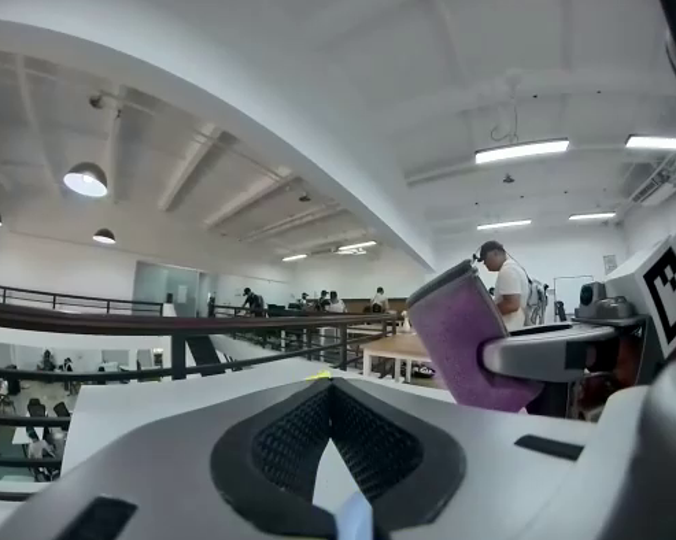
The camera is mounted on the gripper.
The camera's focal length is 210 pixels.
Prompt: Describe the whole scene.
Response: A fisheye view shows a large white-walled room with an upper level, dark railings and ceiling lights. Several people are in the background, including one in a white T-shirt and dark cap on the right. Robotic gripper parts fill the foreground, with a purple object near another device on the right.

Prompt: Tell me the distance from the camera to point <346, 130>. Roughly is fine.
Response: 7 feet.

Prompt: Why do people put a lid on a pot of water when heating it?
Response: A lid traps heat and steam, so the water boils faster and uses less energy.

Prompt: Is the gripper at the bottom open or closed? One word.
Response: Closed

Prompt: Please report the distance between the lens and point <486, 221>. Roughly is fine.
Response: 16 feet.

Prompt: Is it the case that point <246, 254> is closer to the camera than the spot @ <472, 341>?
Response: No.

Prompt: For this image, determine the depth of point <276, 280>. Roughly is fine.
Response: 22 feet.

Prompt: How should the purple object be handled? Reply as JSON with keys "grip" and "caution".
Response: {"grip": "hold it gently but firmly by its sides", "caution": "avoid bumping the device right next to it"}

